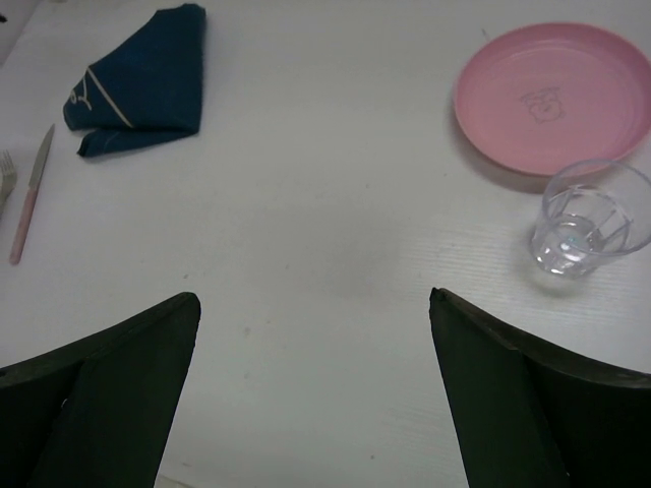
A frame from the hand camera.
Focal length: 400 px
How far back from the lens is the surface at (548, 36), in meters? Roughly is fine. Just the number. 0.46
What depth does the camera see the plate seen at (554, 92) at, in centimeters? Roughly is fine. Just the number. 44
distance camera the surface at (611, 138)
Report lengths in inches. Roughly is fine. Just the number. 16
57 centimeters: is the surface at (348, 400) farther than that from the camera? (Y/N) N.
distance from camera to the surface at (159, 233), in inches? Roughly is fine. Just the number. 20
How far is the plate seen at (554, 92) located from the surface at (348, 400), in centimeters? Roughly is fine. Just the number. 40
